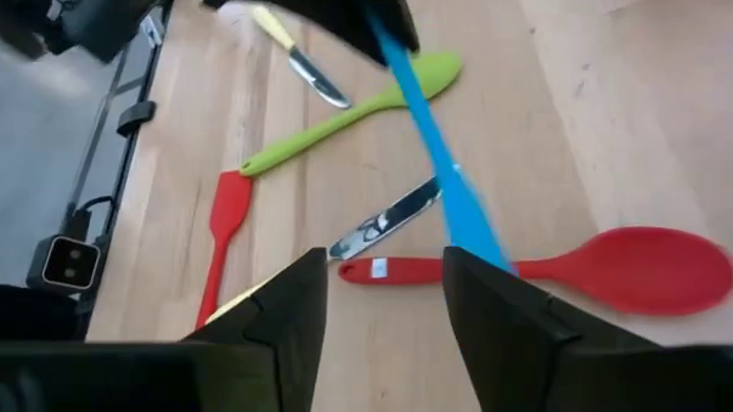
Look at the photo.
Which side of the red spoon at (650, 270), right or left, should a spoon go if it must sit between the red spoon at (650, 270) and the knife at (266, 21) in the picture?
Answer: left
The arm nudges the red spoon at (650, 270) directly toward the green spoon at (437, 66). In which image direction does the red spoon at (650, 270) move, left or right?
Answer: left
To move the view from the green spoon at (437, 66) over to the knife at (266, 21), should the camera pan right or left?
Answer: left
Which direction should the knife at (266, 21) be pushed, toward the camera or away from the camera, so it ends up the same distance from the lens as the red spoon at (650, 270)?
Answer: toward the camera
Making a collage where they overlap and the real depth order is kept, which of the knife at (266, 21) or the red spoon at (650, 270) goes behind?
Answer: the knife
